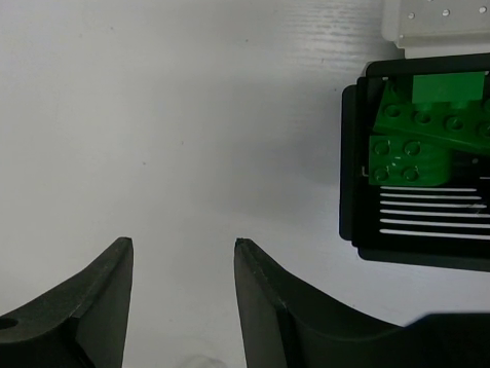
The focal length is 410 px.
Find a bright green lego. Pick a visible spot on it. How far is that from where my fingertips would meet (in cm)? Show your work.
Where the fingertips would meet: at (182, 247), depth ≈ 14.9 cm
Bright green lego: at (403, 161), depth ≈ 23.8 cm
Ahead = object depth - fingertip depth = 23.8 - 14.9 = 8.9 cm
Right of the fingertips ≈ 12.9 cm
Down from the fingertips ≈ -3.7 cm
Total distance = √(ahead² + right² + down²) = √(8.9² + 12.9² + (-3.7)²) = 16.1 cm
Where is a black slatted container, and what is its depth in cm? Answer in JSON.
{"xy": [453, 224], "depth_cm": 19.1}
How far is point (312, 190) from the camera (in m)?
0.289
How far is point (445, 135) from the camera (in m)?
0.218
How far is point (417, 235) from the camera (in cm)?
18.4
